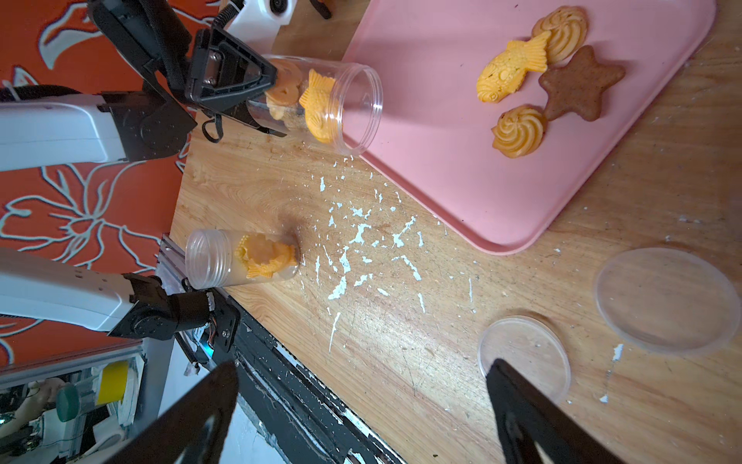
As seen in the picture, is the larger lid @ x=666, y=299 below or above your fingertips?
The larger lid @ x=666, y=299 appears above the fingertips in the picture.
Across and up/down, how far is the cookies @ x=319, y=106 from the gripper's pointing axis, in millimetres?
The sideways and vertical offset from the gripper's axis to the cookies @ x=319, y=106 is 41 mm to the left and 73 mm up.
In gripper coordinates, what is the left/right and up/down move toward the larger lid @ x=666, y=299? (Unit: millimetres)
To center the larger lid @ x=666, y=299 on the tool axis, the gripper moves 199 mm to the right and 29 mm down.
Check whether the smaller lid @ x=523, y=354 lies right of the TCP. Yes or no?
yes
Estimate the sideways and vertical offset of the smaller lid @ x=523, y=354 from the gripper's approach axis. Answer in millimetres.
Move the gripper 133 mm to the right and 98 mm down.
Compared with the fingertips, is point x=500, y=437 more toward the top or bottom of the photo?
Point x=500, y=437 is nearer the bottom of the photo than the fingertips.
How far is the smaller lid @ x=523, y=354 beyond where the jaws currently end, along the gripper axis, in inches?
Something like 3.5 in.
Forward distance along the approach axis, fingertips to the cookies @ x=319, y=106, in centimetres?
The cookies @ x=319, y=106 is 18.9 cm ahead.
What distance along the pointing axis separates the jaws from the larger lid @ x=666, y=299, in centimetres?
About 7.2 cm along the axis.
